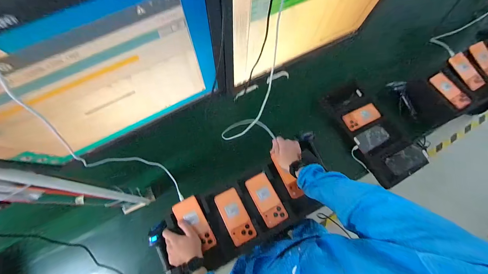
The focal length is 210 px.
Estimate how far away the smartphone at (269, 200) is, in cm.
67.2
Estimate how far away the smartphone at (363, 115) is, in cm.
90.9
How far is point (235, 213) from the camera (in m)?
0.654
